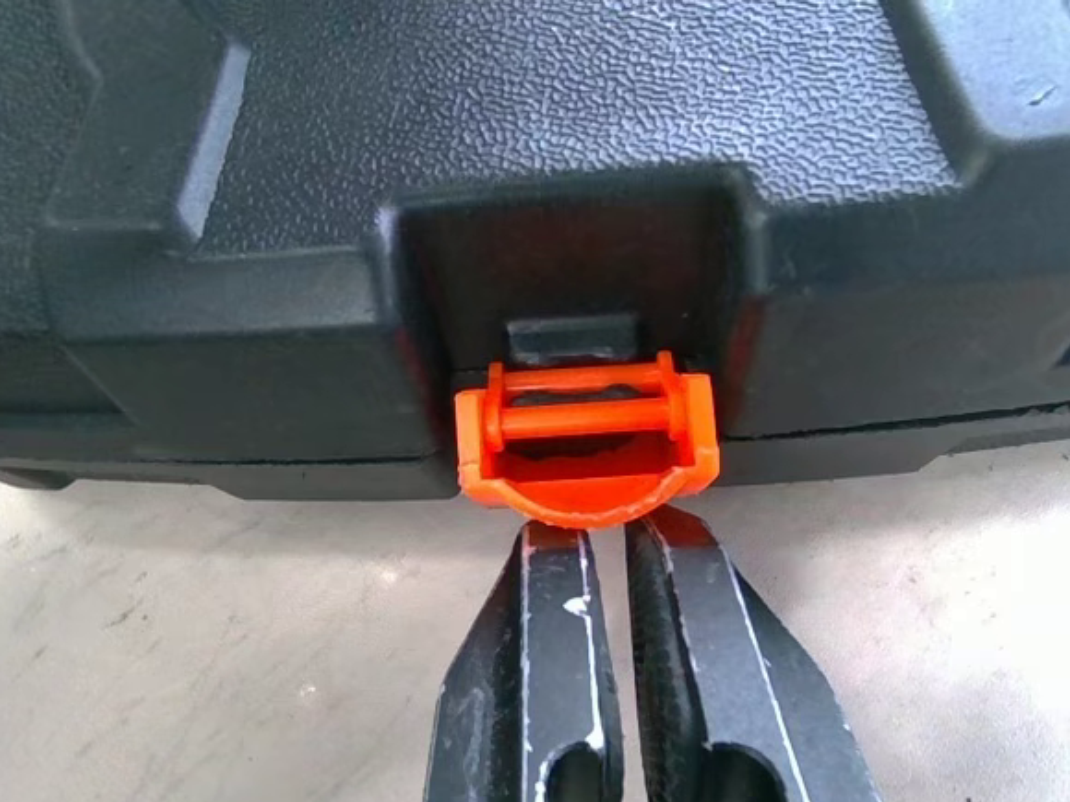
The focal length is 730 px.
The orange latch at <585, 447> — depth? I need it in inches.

About 3.4 inches

